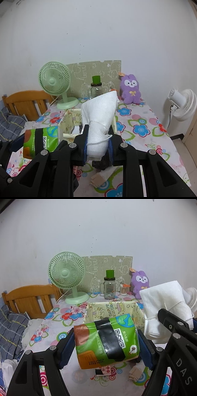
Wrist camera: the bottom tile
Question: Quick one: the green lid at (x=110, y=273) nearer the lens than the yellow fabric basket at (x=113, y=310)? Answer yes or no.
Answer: no

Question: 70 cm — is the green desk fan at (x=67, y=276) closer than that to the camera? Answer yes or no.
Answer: yes

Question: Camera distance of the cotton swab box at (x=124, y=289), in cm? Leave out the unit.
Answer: 63.3

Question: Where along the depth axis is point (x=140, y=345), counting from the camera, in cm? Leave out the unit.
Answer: 8.3

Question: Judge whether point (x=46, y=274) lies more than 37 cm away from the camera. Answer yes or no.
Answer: yes

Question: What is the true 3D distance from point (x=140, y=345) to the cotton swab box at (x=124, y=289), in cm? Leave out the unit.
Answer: 57.6

